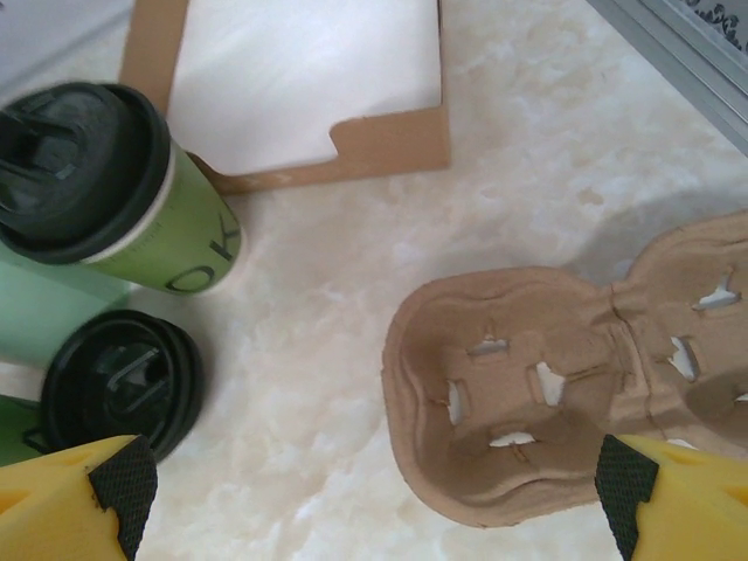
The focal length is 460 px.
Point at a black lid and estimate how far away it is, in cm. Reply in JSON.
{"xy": [84, 146], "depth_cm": 18.8}
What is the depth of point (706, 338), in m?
0.224
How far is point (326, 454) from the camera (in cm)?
24.7
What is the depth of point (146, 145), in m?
0.194
